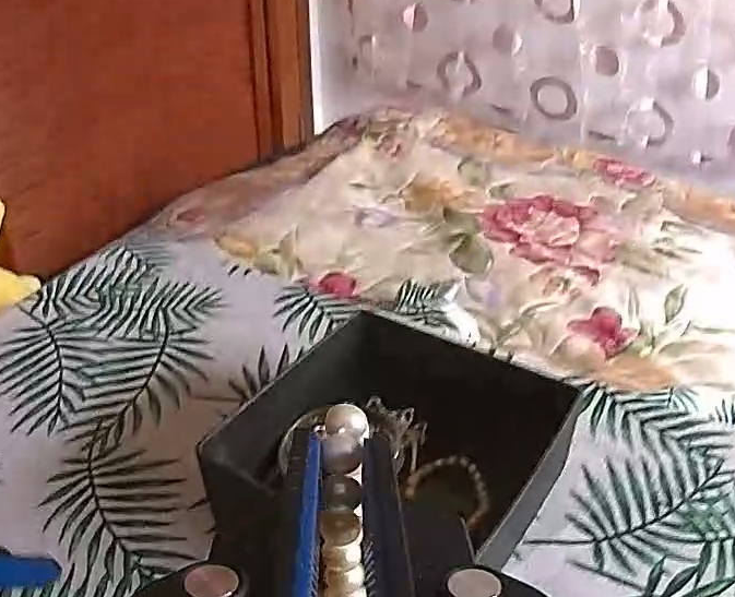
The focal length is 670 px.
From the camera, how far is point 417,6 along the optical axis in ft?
6.917

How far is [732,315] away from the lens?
0.926 meters

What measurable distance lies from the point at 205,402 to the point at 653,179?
4.023ft

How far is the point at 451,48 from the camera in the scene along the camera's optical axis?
2129 millimetres

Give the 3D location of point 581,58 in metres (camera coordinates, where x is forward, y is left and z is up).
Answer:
(1.926, -0.670, 0.741)

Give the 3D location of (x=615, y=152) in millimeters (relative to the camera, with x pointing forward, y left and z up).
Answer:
(2016, -795, 463)

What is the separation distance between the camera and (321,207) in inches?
45.11

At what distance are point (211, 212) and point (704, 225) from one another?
0.916m

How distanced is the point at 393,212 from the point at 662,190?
575 mm

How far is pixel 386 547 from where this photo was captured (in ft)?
0.310

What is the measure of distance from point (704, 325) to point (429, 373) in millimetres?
727

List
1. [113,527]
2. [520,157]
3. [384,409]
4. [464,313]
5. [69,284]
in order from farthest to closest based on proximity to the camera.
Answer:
[520,157] > [464,313] > [69,284] > [384,409] > [113,527]

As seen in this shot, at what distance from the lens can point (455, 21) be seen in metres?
2.066

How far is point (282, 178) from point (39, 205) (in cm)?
45.5

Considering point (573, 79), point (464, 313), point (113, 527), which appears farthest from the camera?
point (573, 79)

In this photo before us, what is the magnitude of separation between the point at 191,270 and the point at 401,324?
23.0cm

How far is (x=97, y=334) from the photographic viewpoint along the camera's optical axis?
1.449 ft

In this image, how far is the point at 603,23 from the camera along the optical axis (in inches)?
72.19

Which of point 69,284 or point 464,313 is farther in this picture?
point 464,313

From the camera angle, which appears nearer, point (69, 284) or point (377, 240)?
point (69, 284)

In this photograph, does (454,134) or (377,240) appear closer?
(377,240)

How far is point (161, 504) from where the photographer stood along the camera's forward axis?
0.319 metres

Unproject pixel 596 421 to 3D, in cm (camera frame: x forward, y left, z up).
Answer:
(36.2, -13.0, -7.0)
